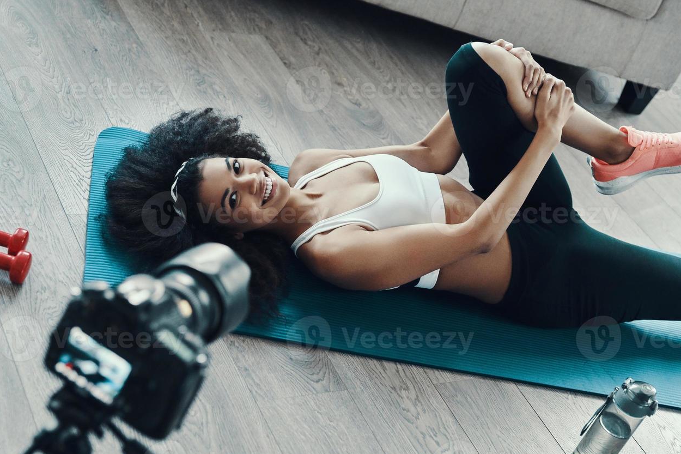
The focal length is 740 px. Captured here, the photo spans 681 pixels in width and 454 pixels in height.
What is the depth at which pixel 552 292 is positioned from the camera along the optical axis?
1648 mm

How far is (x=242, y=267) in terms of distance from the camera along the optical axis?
759 mm

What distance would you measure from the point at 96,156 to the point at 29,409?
776 mm

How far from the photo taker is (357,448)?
4.58ft

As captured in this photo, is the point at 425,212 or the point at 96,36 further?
the point at 96,36

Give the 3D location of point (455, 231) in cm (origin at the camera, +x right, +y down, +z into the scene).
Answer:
(23, 1, 149)

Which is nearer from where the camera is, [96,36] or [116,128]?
[116,128]

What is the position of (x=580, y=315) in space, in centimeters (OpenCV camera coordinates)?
(55, 20, 169)

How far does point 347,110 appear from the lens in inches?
93.2

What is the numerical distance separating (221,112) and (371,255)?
0.93m

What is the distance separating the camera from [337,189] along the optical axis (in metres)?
1.66

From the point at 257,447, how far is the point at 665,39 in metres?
2.14

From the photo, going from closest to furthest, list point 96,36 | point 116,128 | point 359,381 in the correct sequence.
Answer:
point 359,381
point 116,128
point 96,36

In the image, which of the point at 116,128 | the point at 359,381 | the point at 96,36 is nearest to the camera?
the point at 359,381

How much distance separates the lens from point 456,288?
1.68m

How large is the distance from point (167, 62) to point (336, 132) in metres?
0.59

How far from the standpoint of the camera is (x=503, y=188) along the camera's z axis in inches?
60.6

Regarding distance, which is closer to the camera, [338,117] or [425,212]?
[425,212]

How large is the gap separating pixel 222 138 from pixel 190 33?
90 centimetres

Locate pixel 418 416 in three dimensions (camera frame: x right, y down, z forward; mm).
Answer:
(157, 383, 1486)

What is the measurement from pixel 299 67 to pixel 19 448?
162cm

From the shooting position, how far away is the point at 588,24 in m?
2.64

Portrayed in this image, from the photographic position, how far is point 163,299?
684 mm
